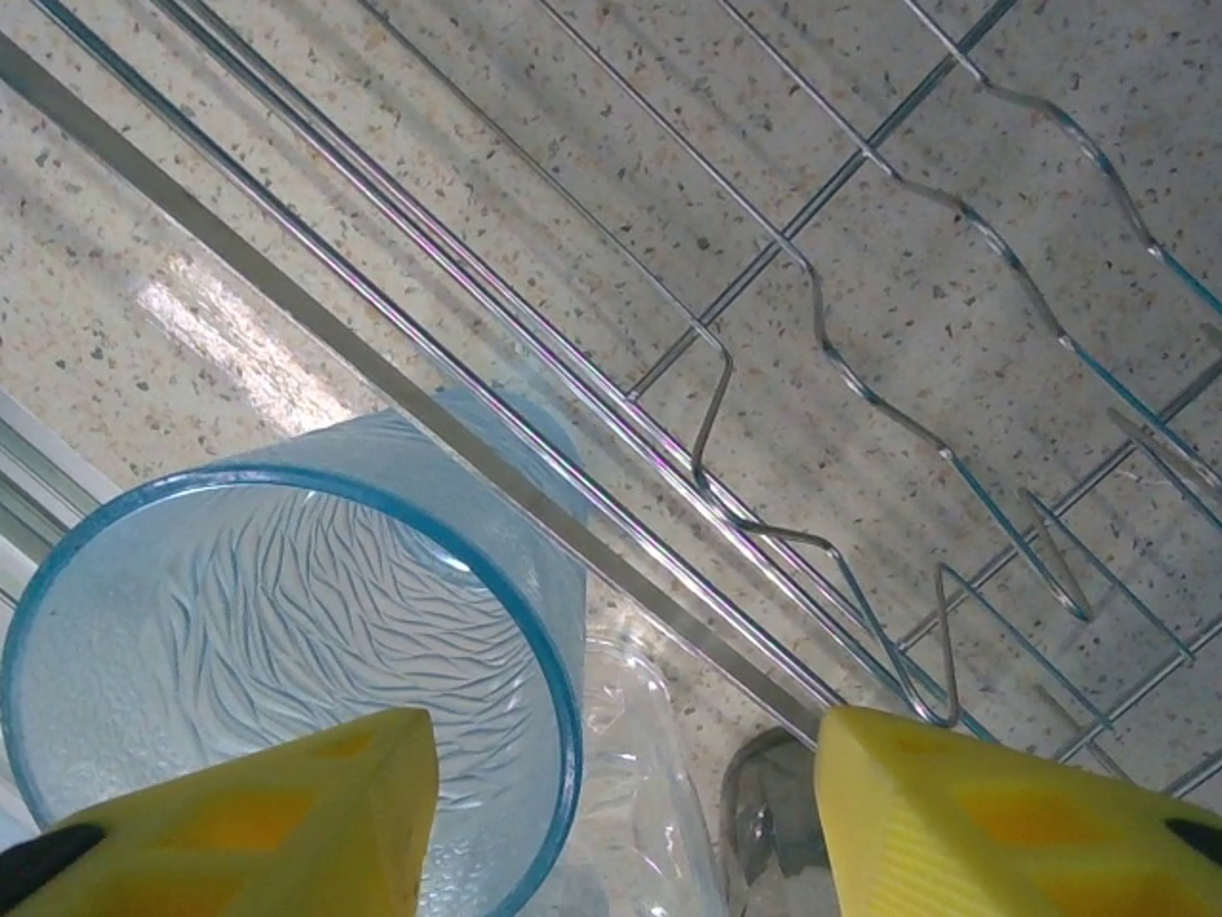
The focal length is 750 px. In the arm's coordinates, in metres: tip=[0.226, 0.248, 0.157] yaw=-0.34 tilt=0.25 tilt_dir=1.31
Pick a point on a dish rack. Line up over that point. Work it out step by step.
Dish rack: at (804, 635)
Where the gripper would land: (631, 477)
Offset right in the picture ≈ 0.057 m
Offset up in the picture ≈ -0.054 m
Picture right, in the arm's axes = (cos(yaw), sin(yaw)) = (cos(-0.34), sin(-0.34)) = (0.943, -0.333)
Picture up, in the arm's axes = (-sin(yaw), cos(yaw)) = (0.333, 0.943)
Move = offset right × picture right + offset up × picture up = 0.057 × (0.943, -0.333) + (-0.054) × (0.333, 0.943) = (0.036, -0.070) m
Goal = tip + move = (0.226, 0.248) + (0.036, -0.070) = (0.262, 0.178) m
Distance to move = √(0.036² + (-0.070)²) = 0.079 m
Lined up before the move (within 0.02 m)? 0.079 ≥ 0.02, so no
